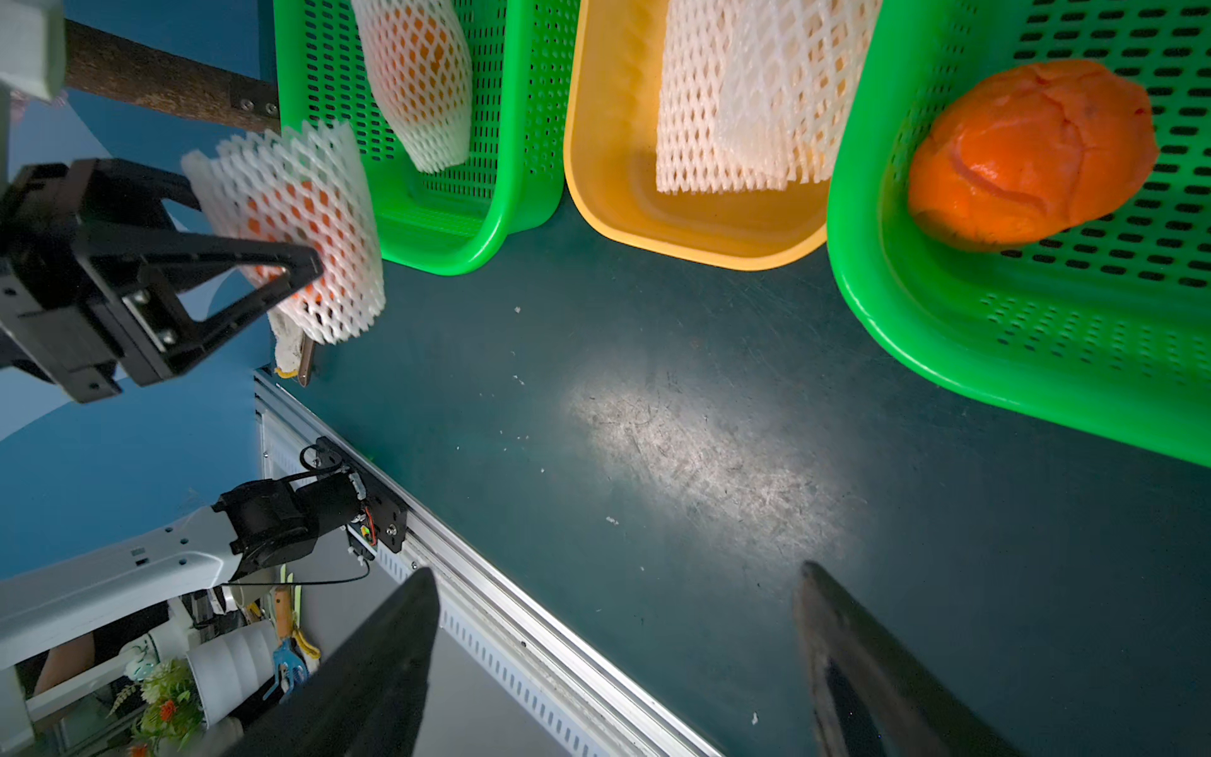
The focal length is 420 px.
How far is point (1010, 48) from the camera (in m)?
0.194
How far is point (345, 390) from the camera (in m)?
0.570
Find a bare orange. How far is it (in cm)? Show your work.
Pixel: (1029, 151)
Opposite edges: (998, 74), (1058, 232)
Size in the image = sqrt((1058 - 998)**2 + (232 - 74)**2) = 169 px
Real size ~ 5.9 cm
Depth = focal length * real size / size in the image = 420 * 5.9 / 169 = 14.7 cm
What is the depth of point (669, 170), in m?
0.246
